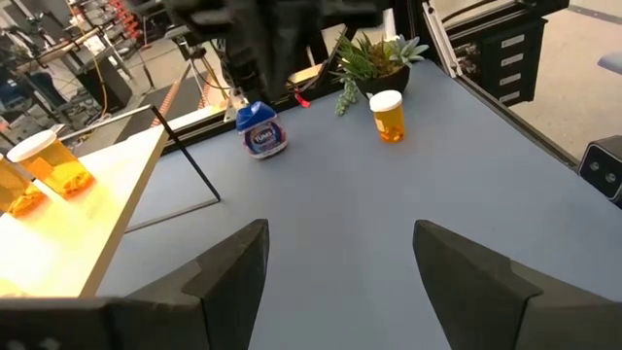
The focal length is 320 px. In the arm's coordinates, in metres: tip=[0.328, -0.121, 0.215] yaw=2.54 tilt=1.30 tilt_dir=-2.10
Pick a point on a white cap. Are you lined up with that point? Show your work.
White cap: at (385, 100)
Where the gripper would land if lowered vertically: below the image
Gap right in the image ≈ 0.062 m
Gap up in the image ≈ 0.351 m
Image right, in the arm's axes = (cos(yaw), sin(yaw)) = (cos(2.54), sin(2.54)) = (-0.824, 0.566)
Image up, in the arm's axes = (-sin(yaw), cos(yaw)) = (-0.566, -0.824)
Move = gap right × image right + gap up × image up = 0.062 × (-0.824, 0.566) + 0.351 × (-0.566, -0.824) = (-0.250, -0.254) m
New position = tip + move = (0.328, -0.121) + (-0.250, -0.254) = (0.078, -0.375) m
Distance to move = √((-0.250)² + (-0.254)²) = 0.356 m
Lined up (within 0.02 m)? 0.356 ≥ 0.02, so no
